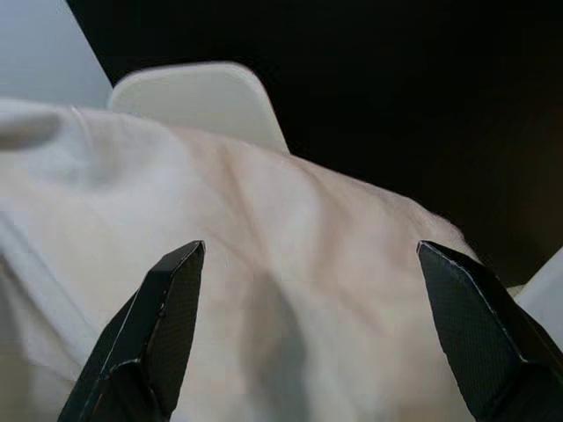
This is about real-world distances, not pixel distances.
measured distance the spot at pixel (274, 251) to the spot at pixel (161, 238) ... 4.7 cm
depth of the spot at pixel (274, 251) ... 15.6 cm
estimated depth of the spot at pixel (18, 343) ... 14.1 cm
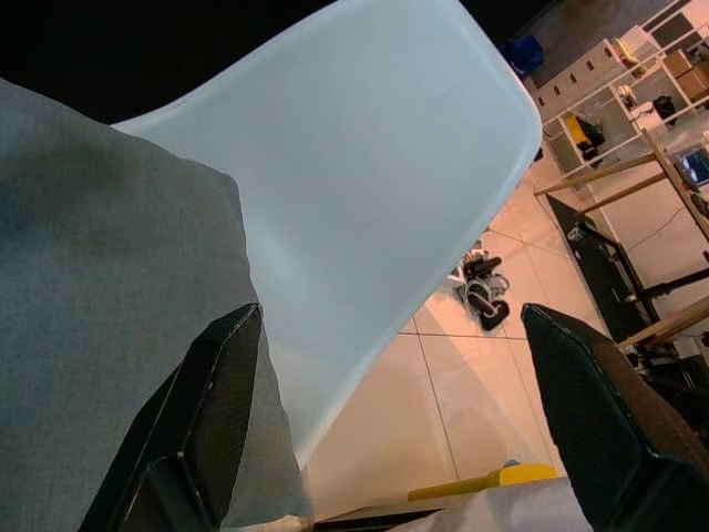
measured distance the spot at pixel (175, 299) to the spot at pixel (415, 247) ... 28.1 cm
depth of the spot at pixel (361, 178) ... 55.2 cm
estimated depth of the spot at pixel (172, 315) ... 37.8 cm
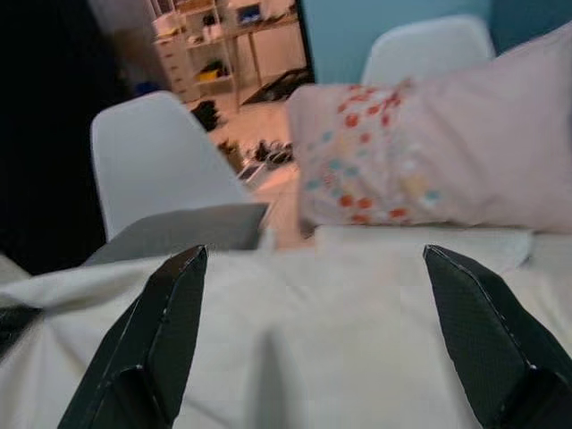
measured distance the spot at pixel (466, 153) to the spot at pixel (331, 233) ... 33.8 cm
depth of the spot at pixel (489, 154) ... 69.6 cm
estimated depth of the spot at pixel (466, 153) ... 70.9 cm
